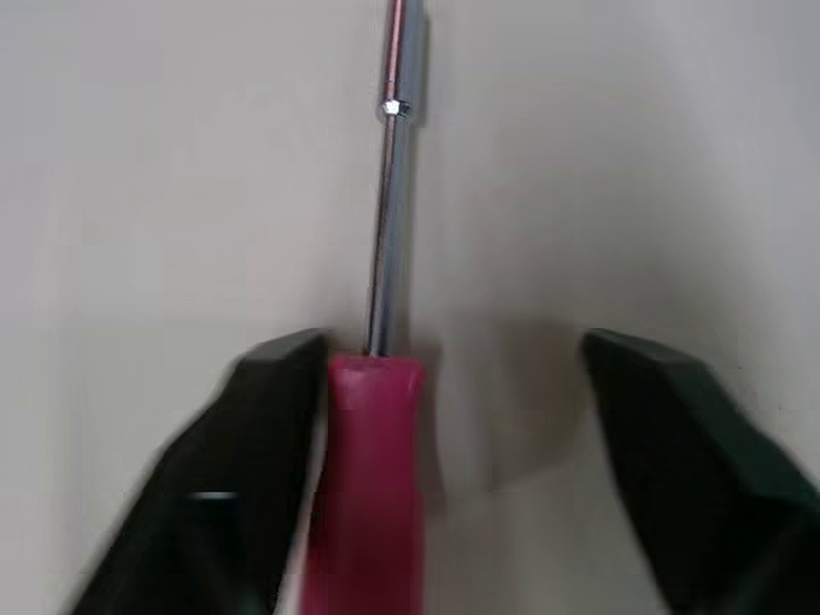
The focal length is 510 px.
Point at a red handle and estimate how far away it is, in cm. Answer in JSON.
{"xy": [365, 556], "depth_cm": 8.0}
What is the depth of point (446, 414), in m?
0.10
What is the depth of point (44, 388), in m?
0.10
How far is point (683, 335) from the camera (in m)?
0.10
